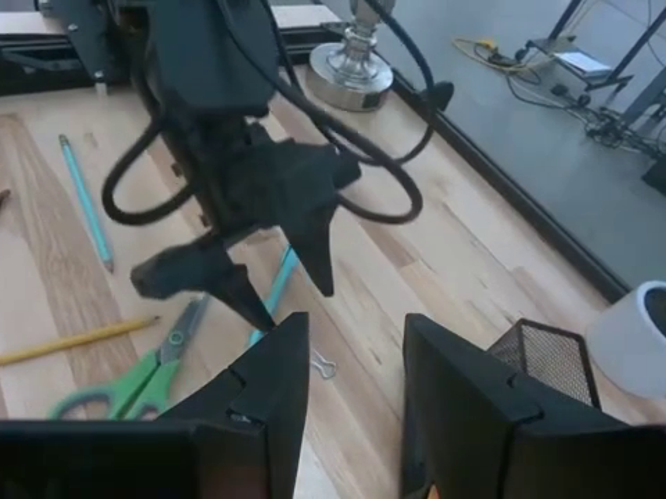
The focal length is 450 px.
1. Before grasping the thin teal pen located at 89,212, does the gripper need to go left? (Y/N)
Y.
2. Along the approach axis only, how far from the fingertips to the thin teal pen located at 89,212?
About 312 millimeters.
